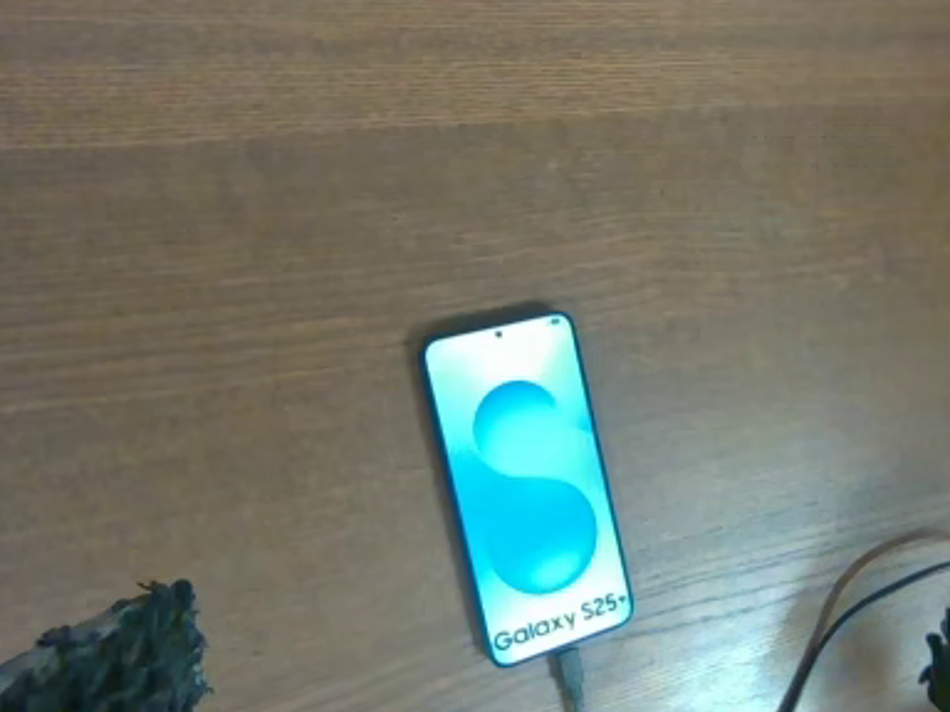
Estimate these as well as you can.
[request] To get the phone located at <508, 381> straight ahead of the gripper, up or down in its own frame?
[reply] down
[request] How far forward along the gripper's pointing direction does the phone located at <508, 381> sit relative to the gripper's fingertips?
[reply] 26.3cm
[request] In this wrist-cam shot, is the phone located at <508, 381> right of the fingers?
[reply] no
